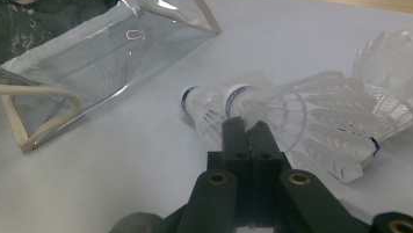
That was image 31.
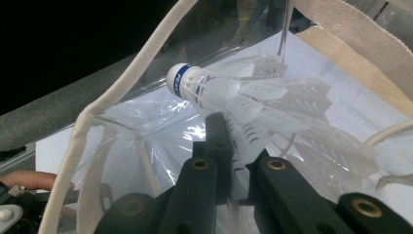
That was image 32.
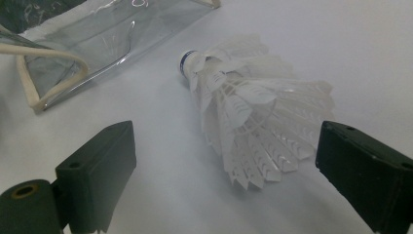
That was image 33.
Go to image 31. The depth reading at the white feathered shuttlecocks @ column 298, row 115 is 4.8 inches.
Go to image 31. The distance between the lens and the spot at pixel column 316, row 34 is 10.1 inches.
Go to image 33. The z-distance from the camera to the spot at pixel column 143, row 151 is 6.1 inches.
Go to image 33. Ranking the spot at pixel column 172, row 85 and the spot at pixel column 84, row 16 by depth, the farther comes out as the spot at pixel column 84, row 16.
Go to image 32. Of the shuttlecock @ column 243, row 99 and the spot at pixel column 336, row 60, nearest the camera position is the shuttlecock @ column 243, row 99.
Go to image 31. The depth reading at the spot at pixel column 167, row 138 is 8.3 inches.
